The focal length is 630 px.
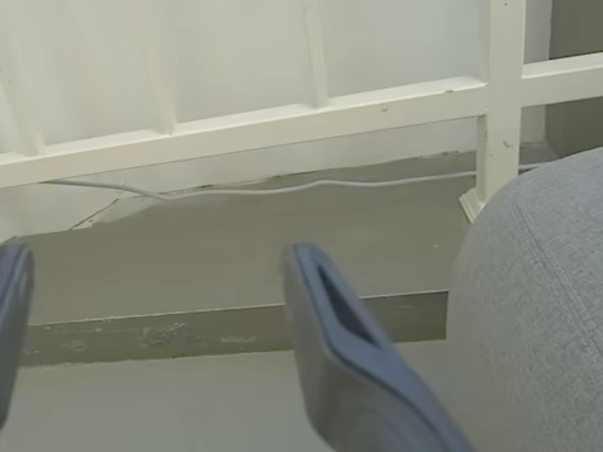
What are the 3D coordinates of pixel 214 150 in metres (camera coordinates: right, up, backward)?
(-0.107, 0.095, -0.780)

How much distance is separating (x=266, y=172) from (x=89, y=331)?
38.5cm

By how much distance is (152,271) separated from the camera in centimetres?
83.3

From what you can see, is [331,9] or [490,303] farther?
[331,9]

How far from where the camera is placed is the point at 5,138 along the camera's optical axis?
35.46 inches

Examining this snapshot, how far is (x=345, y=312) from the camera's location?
95 millimetres

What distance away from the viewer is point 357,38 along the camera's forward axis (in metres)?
0.888

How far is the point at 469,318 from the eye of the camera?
45.8cm

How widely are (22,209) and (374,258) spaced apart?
569 mm

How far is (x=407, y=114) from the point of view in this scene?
30.24 inches

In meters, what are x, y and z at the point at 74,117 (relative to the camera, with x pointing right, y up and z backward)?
(-0.349, 0.171, -0.922)

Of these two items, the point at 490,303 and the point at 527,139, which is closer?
the point at 490,303

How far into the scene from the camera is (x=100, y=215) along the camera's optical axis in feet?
3.273

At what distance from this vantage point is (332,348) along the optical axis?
0.283ft

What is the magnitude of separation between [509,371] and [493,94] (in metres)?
0.451

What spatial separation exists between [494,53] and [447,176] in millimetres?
232

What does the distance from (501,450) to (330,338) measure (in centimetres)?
33.4

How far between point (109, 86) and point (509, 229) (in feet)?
2.202

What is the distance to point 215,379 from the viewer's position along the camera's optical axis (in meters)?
0.746

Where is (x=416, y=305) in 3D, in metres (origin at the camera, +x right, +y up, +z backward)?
(0.121, -0.088, -0.747)
